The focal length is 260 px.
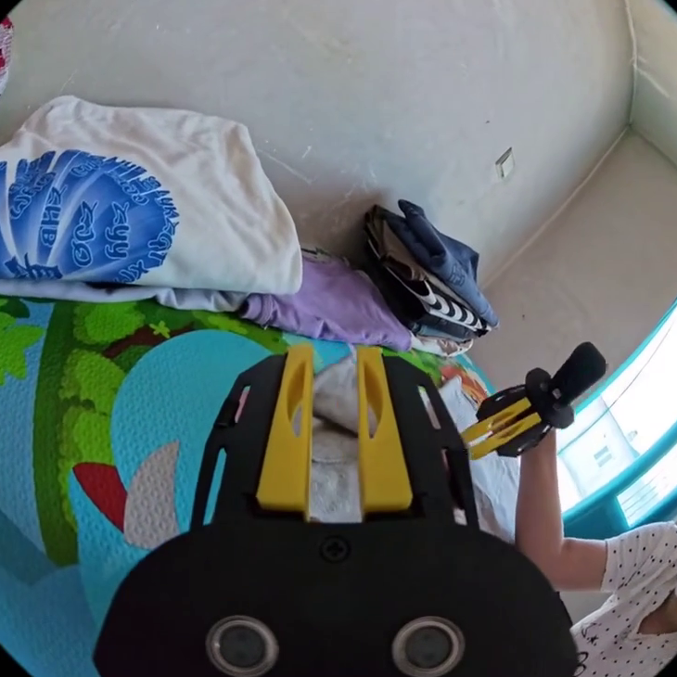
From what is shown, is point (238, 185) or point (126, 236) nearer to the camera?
point (126, 236)

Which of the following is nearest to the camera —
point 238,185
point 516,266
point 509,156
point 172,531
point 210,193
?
point 172,531

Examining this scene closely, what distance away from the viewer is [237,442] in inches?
2.90

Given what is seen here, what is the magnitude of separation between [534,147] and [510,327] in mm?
1534

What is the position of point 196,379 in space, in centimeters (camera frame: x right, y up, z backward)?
(-16.3, -4.7, -27.3)

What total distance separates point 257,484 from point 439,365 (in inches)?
36.38

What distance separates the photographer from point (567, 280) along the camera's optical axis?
68.97 inches

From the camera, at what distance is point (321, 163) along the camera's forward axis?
2.237 feet

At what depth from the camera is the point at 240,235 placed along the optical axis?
12.16 inches

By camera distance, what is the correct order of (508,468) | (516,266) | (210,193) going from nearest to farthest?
1. (210,193)
2. (508,468)
3. (516,266)

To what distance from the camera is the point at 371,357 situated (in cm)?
11.0

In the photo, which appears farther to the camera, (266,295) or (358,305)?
(358,305)

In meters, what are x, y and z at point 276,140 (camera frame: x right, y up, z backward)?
(-0.163, 0.519, -0.563)

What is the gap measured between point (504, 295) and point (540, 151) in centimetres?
135.8

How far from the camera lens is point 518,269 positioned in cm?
202.8

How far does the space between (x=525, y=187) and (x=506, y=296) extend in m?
1.092

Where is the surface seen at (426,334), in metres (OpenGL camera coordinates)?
(0.296, 0.015, -0.856)

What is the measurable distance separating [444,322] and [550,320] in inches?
72.34

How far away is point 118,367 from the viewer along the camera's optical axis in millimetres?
214

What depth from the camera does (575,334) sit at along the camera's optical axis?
1.703 metres

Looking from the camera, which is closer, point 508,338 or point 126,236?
point 126,236

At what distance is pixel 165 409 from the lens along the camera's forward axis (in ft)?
0.735

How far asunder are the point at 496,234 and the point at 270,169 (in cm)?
159.6
